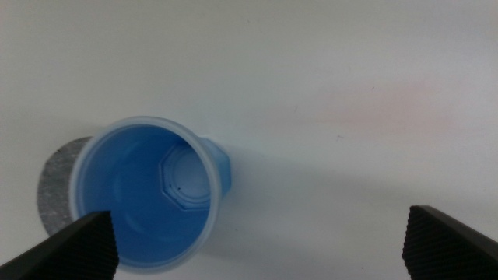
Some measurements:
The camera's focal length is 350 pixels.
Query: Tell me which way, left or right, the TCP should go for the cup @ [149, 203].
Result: Left.
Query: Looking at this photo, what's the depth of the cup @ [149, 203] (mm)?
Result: 226mm.
